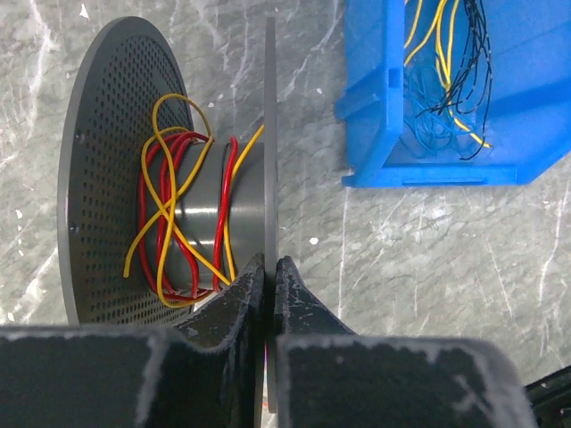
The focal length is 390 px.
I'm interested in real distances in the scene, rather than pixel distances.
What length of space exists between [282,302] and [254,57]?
0.905 feet

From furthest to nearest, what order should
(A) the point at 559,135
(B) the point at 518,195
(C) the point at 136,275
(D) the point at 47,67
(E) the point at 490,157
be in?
1. (B) the point at 518,195
2. (E) the point at 490,157
3. (D) the point at 47,67
4. (A) the point at 559,135
5. (C) the point at 136,275

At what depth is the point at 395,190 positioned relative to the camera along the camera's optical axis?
0.354 metres

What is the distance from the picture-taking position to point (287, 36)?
32.7 centimetres

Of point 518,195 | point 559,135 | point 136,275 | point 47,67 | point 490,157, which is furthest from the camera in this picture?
point 518,195

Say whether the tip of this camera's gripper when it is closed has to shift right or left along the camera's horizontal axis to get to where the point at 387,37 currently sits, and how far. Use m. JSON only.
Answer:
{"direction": "right", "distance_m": 0.065}

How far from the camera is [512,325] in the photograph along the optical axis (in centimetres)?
38.7

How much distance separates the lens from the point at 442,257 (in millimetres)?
368

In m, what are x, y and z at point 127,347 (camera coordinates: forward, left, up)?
(0.034, 0.014, -0.012)

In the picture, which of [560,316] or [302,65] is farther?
[560,316]

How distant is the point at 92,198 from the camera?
156 mm

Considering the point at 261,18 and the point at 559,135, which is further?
the point at 261,18

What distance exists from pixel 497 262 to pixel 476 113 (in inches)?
5.81

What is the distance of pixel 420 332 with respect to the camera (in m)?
0.370

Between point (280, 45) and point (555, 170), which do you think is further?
point (555, 170)

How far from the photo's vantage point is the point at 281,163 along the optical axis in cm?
33.5

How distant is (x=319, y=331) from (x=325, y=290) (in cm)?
27.7

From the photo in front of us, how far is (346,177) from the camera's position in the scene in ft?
1.016

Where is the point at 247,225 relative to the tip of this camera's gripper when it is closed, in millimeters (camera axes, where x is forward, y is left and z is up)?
(42, 15, 13)

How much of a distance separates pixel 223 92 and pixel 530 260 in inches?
13.44

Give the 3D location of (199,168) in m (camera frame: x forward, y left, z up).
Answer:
(0.203, 0.045, 0.024)

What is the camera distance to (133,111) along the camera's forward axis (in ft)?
0.618

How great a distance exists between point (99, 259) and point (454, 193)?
0.317 m

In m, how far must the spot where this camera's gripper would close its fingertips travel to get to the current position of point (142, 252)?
0.080

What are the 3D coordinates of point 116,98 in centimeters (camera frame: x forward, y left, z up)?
(17.2, 7.5, 5.1)

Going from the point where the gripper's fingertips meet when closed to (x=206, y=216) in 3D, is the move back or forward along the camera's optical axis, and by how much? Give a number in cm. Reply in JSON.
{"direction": "forward", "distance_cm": 4.5}

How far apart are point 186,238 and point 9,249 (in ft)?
0.657
